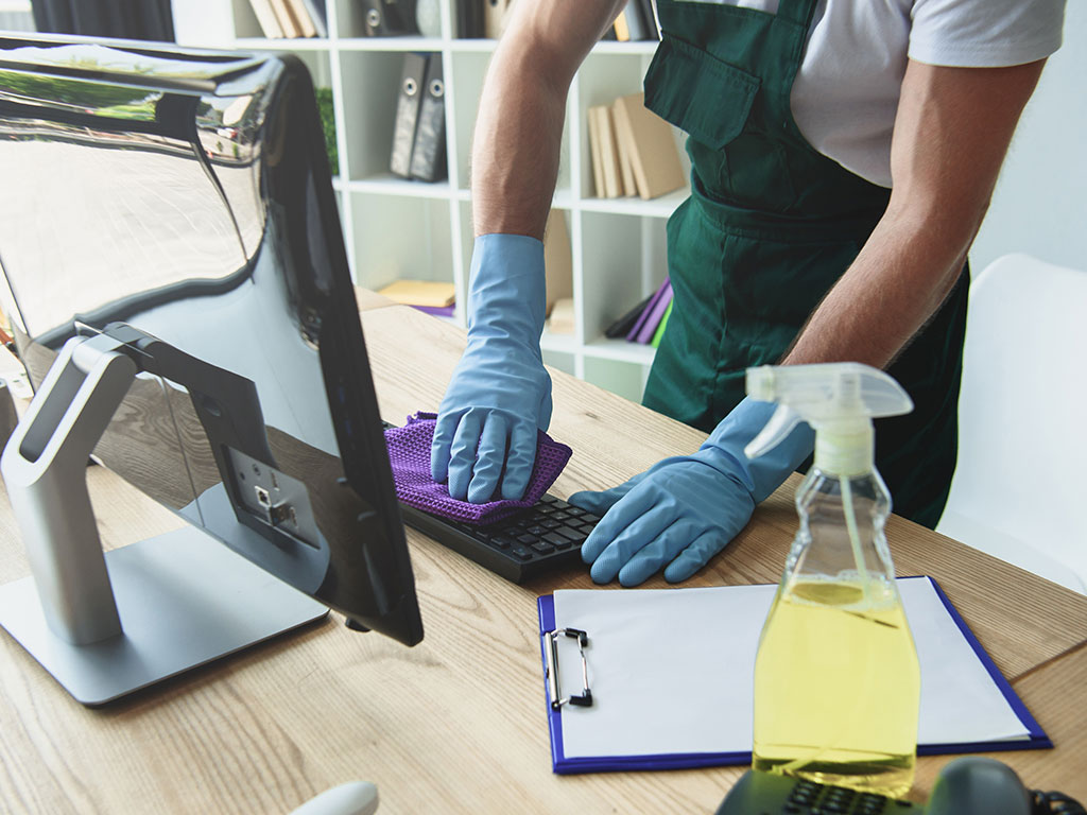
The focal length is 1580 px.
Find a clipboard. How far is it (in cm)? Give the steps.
Position in the image: (732, 756)
Opposite edges: (546, 698), (1029, 712)
Span in the image = sqrt((1029 - 546)^2 + (712 - 698)^2) = 483 px
Real span ≈ 31.1 cm
Distance = focal length * real span / span in the image = 1580 * 31.1 / 483 = 101.7 cm
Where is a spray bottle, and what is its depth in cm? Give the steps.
Position in the image: (835, 594)
Opposite edges: (829, 366), (843, 783)
Span in the image = sqrt((843 - 829)^2 + (783 - 366)^2) = 417 px
Real span ≈ 23.9 cm
Distance = focal length * real span / span in the image = 1580 * 23.9 / 417 = 90.6 cm
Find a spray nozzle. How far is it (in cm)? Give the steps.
Position in the image: (826, 410)
Opposite edges: (748, 395), (911, 410)
Span in the image = sqrt((911 - 748)^2 + (410 - 395)^2) = 164 px
Real span ≈ 9.0 cm
Distance = focal length * real span / span in the image = 1580 * 9.0 / 164 = 86.7 cm
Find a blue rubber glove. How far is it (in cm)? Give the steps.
Position in the image: (496, 376)
Opposite edges: (479, 502), (515, 235)
Span in the image = sqrt((515 - 479)^2 + (502 - 235)^2) = 269 px
Real span ≈ 25.2 cm
Distance = focal length * real span / span in the image = 1580 * 25.2 / 269 = 148.0 cm
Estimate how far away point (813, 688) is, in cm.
91.3
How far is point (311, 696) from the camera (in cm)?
109.2
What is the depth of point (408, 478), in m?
1.348
